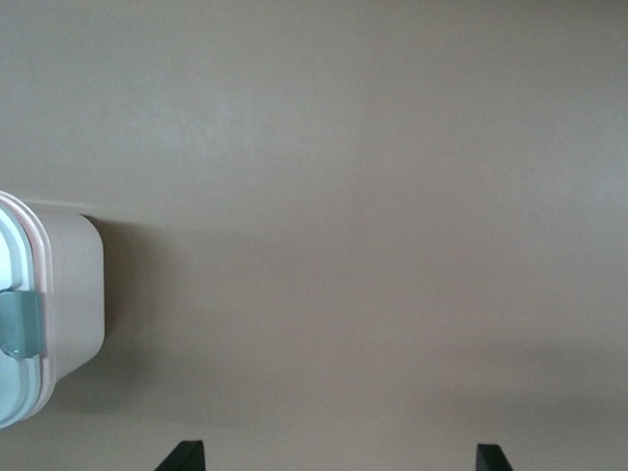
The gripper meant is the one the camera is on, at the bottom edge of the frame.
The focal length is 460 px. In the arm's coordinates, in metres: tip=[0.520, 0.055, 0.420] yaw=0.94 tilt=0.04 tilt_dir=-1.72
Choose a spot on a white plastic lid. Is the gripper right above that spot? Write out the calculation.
White plastic lid: pixel (17, 304)
Going straight down, the gripper lands at: (375, 290)
Gap right in the image ≈ -0.334 m
Gap up in the image ≈ 0.011 m (as if seen from straight overhead; perspective puts the point's pixel below the landing spot)
Image right, in the arm's axes = (cos(yaw), sin(yaw)) = (cos(0.94), sin(0.94)) = (0.590, 0.808)
Image up, in the arm's axes = (-sin(yaw), cos(yaw)) = (-0.808, 0.590)
Move = gap right × image right + gap up × image up = -0.334 × (0.590, 0.808) + 0.011 × (-0.808, 0.590) = (-0.206, -0.263) m
Target = tip + move = (0.520, 0.055) + (-0.206, -0.263) = (0.314, -0.208) m
Distance to move = √((-0.206)² + (-0.263)²) = 0.334 m
Lined up (within 0.02 m)? 0.334 ≥ 0.02, so no
